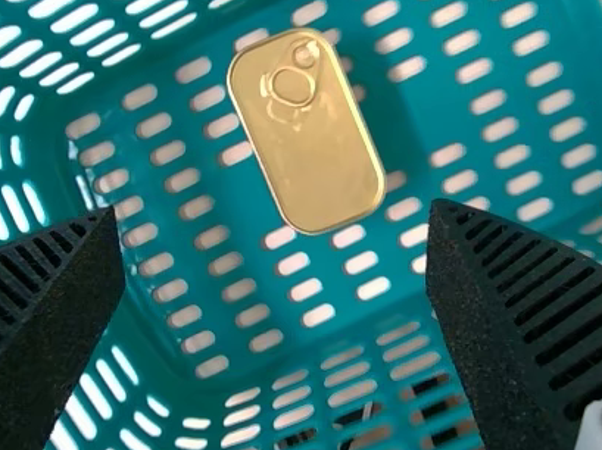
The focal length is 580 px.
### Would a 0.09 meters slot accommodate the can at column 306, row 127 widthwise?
Yes

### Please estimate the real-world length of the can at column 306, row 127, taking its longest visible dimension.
Maybe 0.101 meters.

